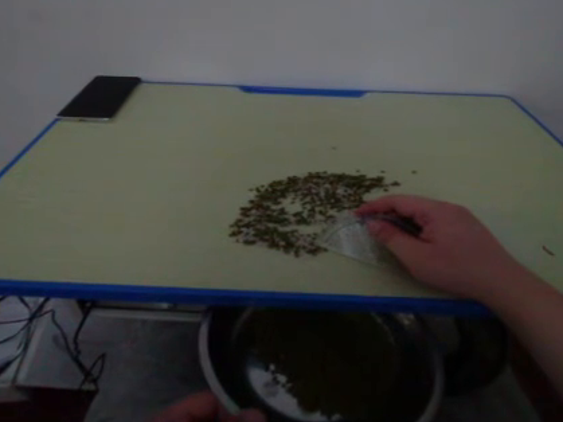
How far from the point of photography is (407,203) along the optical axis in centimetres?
33.9

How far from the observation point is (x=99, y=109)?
0.53 meters

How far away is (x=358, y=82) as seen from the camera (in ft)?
1.98

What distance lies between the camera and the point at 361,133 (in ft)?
2.10

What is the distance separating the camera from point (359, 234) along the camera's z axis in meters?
0.38

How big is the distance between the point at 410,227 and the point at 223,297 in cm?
16.7

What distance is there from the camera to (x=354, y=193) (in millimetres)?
427

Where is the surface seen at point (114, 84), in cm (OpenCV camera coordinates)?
(-24.3, -24.2, 58.0)

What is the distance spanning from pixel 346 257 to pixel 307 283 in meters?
0.04

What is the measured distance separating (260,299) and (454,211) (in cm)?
17.6

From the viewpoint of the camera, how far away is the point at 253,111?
1.978 feet

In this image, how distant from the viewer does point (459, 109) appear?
61.9cm

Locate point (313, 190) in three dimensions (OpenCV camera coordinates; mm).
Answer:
(32, -28, 429)

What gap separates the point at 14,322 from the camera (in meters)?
0.95

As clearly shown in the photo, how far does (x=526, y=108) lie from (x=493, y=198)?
0.18 meters

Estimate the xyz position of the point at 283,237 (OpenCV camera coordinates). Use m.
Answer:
(0.002, 0.029, 0.378)
